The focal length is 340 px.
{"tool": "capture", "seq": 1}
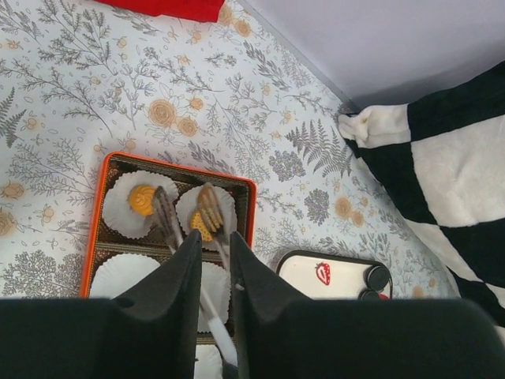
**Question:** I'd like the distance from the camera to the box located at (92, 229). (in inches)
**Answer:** 14.0

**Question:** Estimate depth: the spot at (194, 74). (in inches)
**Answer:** 19.7

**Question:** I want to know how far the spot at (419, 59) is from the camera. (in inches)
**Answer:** 21.6

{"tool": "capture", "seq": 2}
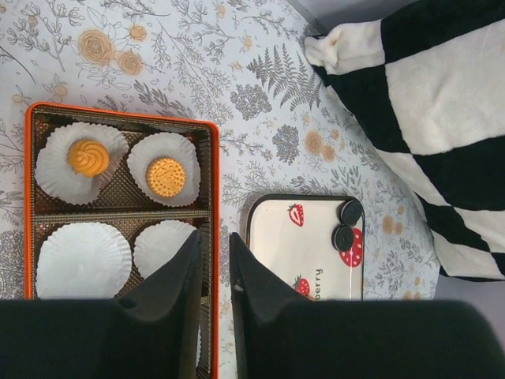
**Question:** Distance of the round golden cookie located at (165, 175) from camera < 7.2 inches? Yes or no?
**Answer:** no

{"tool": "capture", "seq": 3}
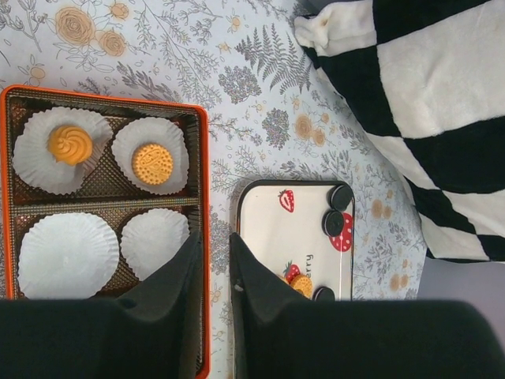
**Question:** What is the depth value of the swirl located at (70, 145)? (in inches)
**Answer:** 12.5

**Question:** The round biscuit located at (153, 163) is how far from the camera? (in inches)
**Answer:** 15.1

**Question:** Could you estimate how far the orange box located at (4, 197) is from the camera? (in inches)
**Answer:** 10.3

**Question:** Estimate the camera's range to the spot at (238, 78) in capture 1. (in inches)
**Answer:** 21.3

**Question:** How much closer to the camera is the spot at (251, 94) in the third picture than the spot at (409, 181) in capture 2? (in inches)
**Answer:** 5.3

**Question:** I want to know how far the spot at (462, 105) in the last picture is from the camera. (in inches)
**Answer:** 18.7

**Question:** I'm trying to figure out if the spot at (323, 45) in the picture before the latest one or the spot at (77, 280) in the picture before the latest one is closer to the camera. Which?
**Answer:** spot at (77, 280) in the picture before the latest one

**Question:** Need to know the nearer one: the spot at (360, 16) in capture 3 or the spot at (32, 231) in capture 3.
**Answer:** spot at (32, 231) in capture 3

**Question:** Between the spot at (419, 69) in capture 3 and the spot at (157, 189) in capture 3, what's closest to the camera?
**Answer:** spot at (157, 189) in capture 3

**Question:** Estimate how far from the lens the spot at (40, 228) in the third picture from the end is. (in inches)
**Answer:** 14.6

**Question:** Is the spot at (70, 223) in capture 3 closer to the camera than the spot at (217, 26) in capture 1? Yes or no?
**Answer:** yes

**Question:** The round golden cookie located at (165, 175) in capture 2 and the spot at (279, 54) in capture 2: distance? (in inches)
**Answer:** 10.9

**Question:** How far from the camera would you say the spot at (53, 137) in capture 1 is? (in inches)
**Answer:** 15.3

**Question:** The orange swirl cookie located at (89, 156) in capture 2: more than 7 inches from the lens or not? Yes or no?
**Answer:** yes

